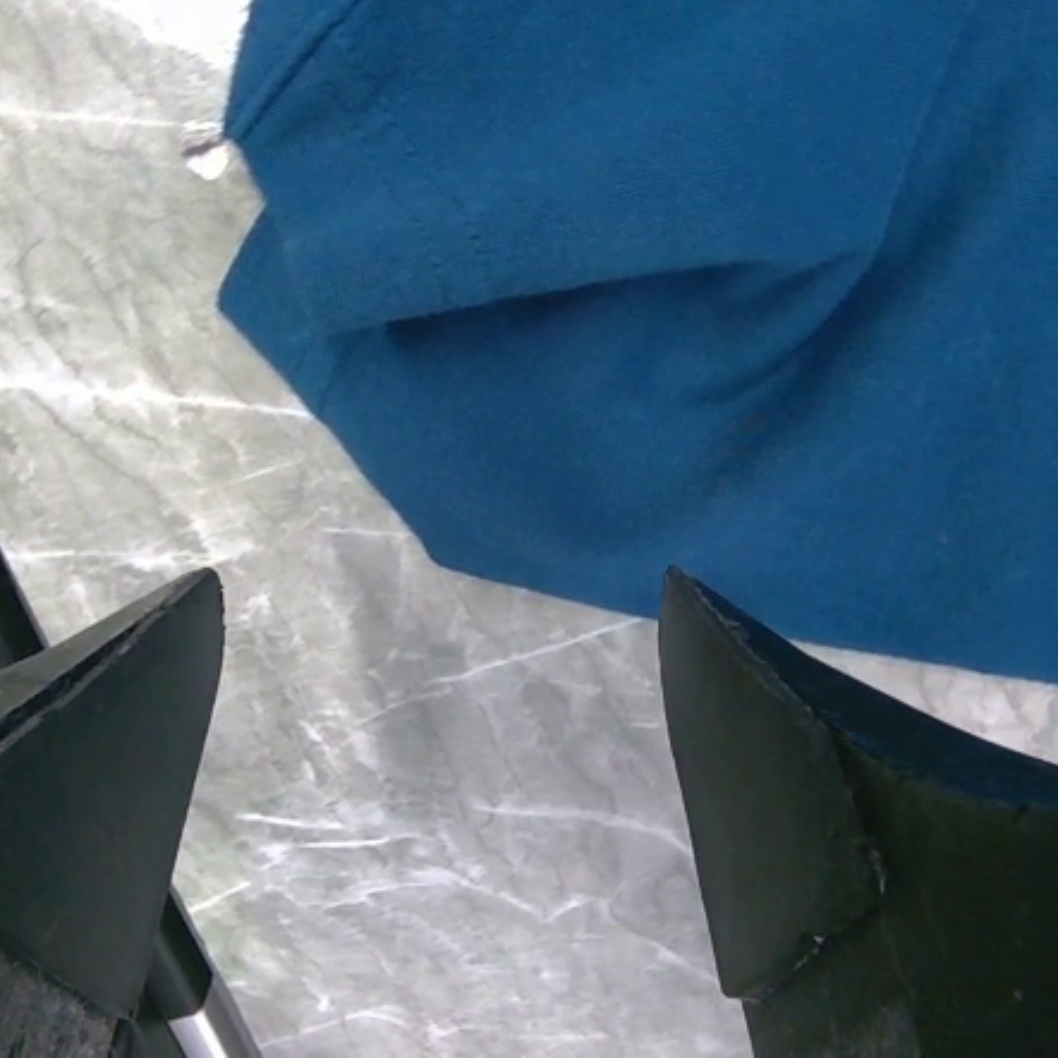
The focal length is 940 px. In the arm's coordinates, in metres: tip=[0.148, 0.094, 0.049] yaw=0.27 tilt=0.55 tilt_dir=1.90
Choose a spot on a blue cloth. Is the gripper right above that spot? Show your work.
Blue cloth: at (750, 250)
Going straight down, the gripper lands at: (450, 518)
Offset right in the image ≈ 0.047 m
Offset up in the image ≈ 0.052 m
Image right, in the arm's axes = (cos(yaw), sin(yaw)) = (cos(0.27), sin(0.27)) = (0.964, 0.267)
Image up, in the arm's axes = (-sin(yaw), cos(yaw)) = (-0.267, 0.964)
Move = offset right × image right + offset up × image up = 0.047 × (0.964, 0.267) + 0.052 × (-0.267, 0.964) = (0.031, 0.063) m
Target = tip + move = (0.148, 0.094) + (0.031, 0.063) = (0.179, 0.157) m
Length of the move = √(0.031² + 0.063²) = 0.070 m
Lined up (within 0.02 m)? 0.070 ≥ 0.02, so no
